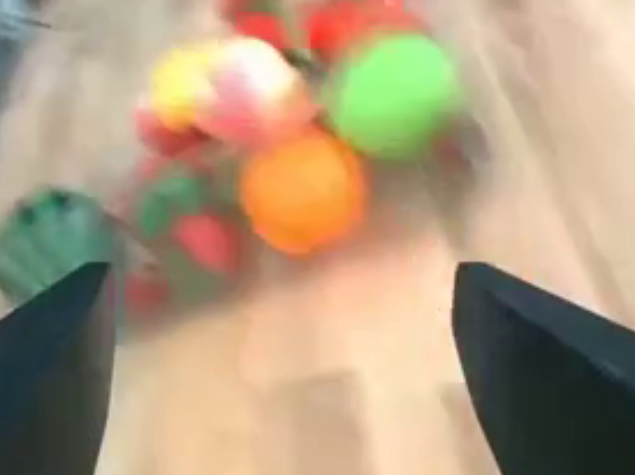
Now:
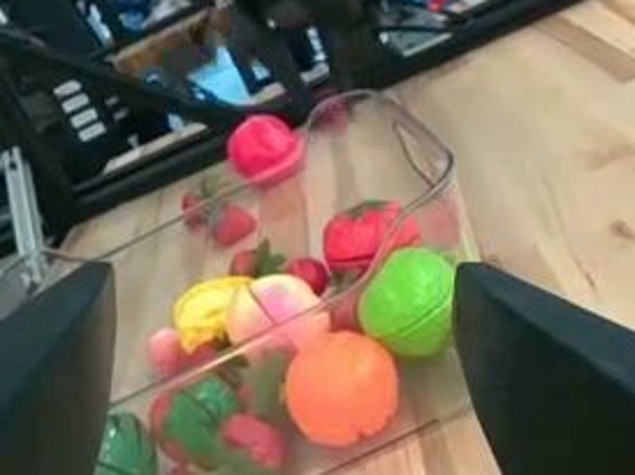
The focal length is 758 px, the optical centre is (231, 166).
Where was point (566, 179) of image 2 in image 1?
out of view
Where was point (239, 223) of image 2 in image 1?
out of view
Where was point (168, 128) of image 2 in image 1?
out of view
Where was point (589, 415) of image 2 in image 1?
on the gripper
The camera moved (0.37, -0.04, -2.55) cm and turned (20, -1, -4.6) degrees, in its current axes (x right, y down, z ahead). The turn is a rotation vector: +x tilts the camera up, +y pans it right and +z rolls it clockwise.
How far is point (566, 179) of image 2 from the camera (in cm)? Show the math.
Match in image 1: out of view, so can't triangulate
Estimated depth ≈ 45.4 cm
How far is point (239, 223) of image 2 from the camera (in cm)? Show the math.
Match in image 1: out of view, so can't triangulate
Estimated depth ≈ 61.7 cm
